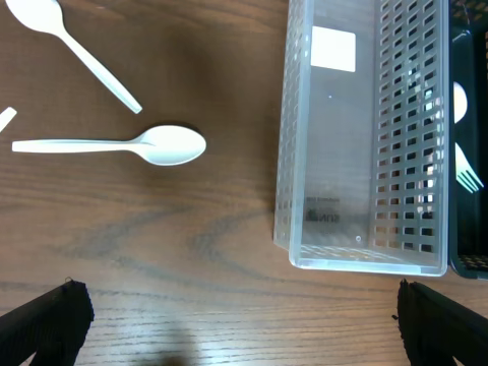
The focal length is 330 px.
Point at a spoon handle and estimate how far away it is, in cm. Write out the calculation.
Pixel: (99, 70)
Endpoints: (62, 33), (140, 111)
Size in the image = sqrt((140 - 62)**2 + (111 - 33)**2) = 110 px
Actual size ~ 10.0 cm
Distance from the camera = focal length * actual size / size in the image = 330 * 10.0 / 110 = 30.0 cm
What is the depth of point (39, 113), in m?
0.293
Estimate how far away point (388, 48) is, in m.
0.347
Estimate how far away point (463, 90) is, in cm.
37.8
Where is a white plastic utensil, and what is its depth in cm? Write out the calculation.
Pixel: (171, 145)
Endpoints: (12, 145), (205, 145)
Size in the image = 205 - 12 = 193 px
Actual size ~ 16.9 cm
Distance from the camera = focal length * actual size / size in the image = 330 * 16.9 / 193 = 28.9 cm
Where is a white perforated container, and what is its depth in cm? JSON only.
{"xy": [363, 178], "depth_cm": 34.7}
